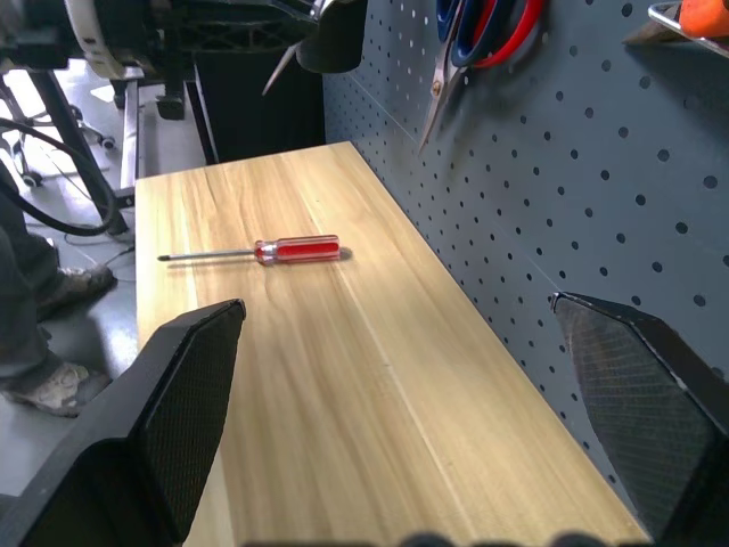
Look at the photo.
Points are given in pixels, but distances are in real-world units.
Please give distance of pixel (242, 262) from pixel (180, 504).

398 mm

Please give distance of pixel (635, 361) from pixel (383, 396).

279 mm

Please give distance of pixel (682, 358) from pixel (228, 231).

468 mm

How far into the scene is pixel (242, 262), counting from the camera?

454 mm

